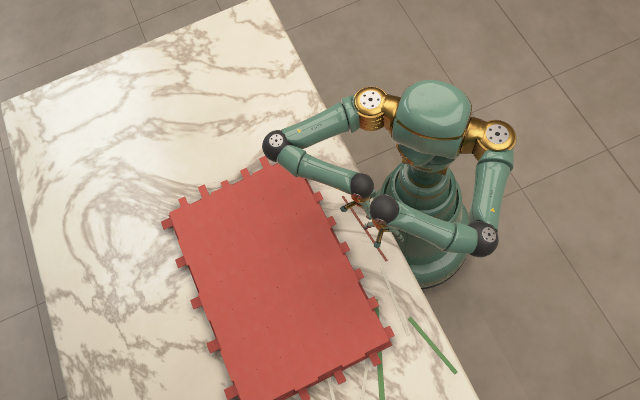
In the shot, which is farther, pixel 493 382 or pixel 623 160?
pixel 623 160

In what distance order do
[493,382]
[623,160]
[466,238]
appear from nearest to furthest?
[466,238]
[493,382]
[623,160]

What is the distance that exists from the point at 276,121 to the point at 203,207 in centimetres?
39.8

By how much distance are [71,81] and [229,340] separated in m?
1.187

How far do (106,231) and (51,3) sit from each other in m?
2.092

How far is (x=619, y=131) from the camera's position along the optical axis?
8.461ft

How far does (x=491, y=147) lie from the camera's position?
1.372 meters

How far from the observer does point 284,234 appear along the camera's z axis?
1.733 meters

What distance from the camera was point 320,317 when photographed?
1622mm

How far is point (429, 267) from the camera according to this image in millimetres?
2244

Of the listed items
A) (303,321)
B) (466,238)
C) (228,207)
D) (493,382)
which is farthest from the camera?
(493,382)

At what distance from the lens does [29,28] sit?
319.1cm

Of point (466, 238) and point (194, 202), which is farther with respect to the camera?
point (194, 202)

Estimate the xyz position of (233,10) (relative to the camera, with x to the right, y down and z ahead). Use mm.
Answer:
(-336, -735, 2134)

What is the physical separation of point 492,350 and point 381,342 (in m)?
0.899

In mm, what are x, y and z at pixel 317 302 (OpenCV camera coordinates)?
(-7, 306, 1640)

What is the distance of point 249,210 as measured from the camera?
1777 mm

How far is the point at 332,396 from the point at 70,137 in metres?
1.293

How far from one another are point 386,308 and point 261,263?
405mm

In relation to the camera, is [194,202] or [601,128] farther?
[601,128]

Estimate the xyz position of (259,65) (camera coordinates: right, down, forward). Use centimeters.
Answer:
(-22.3, -49.5, 202.3)

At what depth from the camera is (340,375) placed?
1.567 meters

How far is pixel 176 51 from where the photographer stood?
2.086m
